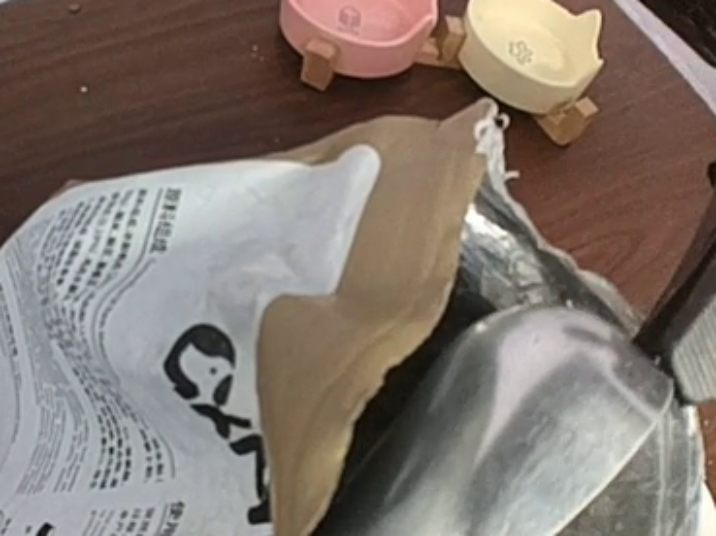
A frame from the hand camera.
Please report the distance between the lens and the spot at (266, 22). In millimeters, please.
535 millimeters
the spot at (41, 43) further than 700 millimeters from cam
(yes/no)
no
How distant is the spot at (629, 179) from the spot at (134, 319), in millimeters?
497 millimeters
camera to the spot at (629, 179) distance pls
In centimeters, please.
55.4 centimeters
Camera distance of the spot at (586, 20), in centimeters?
54.6 centimeters
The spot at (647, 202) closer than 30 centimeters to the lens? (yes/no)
no
